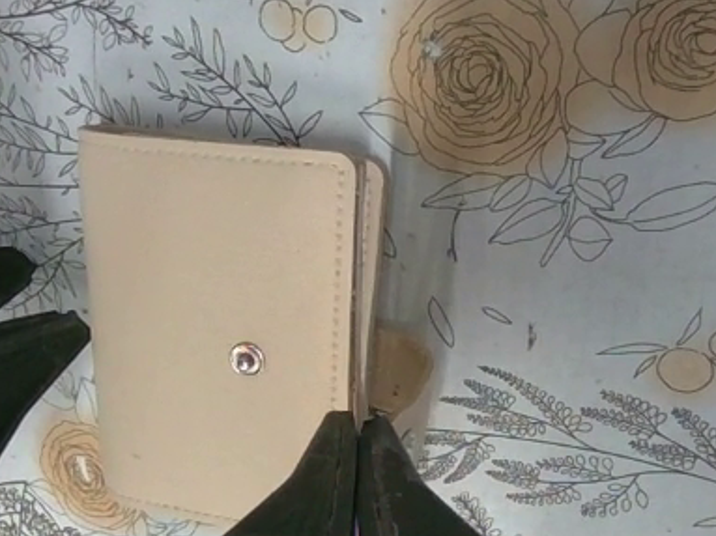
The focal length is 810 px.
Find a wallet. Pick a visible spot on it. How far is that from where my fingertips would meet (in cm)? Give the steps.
Where the fingertips would meet: at (360, 430), depth ~ 14.9 cm
Wallet: at (232, 226), depth ~ 18.8 cm
Forward = object depth - fingertip depth = 18.8 - 14.9 = 3.9 cm
Right of the fingertips ~ -3.0 cm
Down from the fingertips ~ -4.2 cm
Distance = sqrt(forward**2 + right**2 + down**2) = sqrt(3.9**2 + (-3.0)**2 + (-4.2)**2) = 6.5 cm
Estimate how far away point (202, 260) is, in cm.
19.3
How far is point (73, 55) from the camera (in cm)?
20.4
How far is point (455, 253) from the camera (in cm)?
18.7
